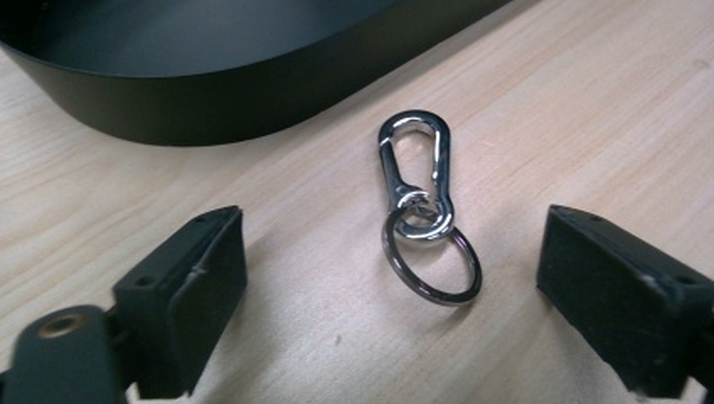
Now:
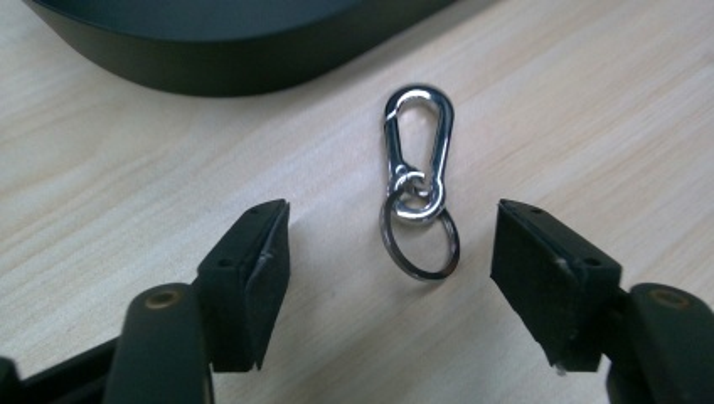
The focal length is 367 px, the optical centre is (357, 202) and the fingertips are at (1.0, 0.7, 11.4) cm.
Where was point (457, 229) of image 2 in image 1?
[474, 250]
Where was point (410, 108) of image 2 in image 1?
[404, 135]
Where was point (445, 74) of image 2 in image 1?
[435, 104]
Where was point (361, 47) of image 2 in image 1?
[348, 85]
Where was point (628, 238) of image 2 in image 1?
[680, 242]
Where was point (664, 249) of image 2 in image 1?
out of view
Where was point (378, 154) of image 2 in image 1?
[376, 182]
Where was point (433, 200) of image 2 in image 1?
[441, 217]
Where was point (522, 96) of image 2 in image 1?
[519, 114]
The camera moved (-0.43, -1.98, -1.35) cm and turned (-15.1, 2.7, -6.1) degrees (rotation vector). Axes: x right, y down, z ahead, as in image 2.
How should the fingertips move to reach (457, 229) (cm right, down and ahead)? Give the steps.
Same point in image 1: (474, 250)
Lens distortion: small
Without the rotation = (474, 250) rotated by (15.1, -2.7, 6.1) degrees = (454, 164)
Disparity in y = 164 - 229 = -65 px
Pixels from centre = 164 - 202 = -38 px
Depth = (focal length × move down - pixels from centre × move ahead) / disparity = (367 × (-1.98) - (-38) × (-1.35)) / (-65) = (-726.66 - 51.3) / (-65) = -777.96 / (-65) = 12.0 cm
Right of the camera = (x - centre x) × depth / focal length = (457 - 357) × 12.0 / 367 = 3.3 cm
Down from the camera = (y - centre y) × depth / focal length = (229 - 202) × 12.0 / 367 = 0.9 cm
Offset = (right, down, depth) - fingertips = (3.3, 0.9, 12.0) - (1.0, 0.7, 11.4) = (2.3, 0.2, 0.6) cm
Between the fingers? maybe
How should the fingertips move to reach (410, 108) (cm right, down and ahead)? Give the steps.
Same point in image 1: (404, 135)
Lens distortion: small
Without the rotation = (404, 135) rotated by (15.1, -2.7, 6.1) degrees = (403, 33)
Disparity in y = 33 - 108 = -75 px
Pixels from centre = 33 - 202 = -169 px
Depth = (focal length × move down - pixels from centre × move ahead) / disparity = (367 × (-1.98) - (-169) × (-1.35)) / (-75) = (-726.66 - 228.15) / (-75) = -954.81 / (-75) = 12.7 cm
Right of the camera = (x - centre x) × depth / focal length = (410 - 357) × 12.7 / 367 = 1.8 cm
Down from the camera = (y - centre y) × depth / focal length = (108 - 202) × 12.7 / 367 = -3.3 cm
Offset = (right, down, depth) - fingertips = (1.8, -3.3, 12.7) - (1.0, 0.7, 11.4) = (0.8, -4.0, 1.3) cm
Between the fingers? no
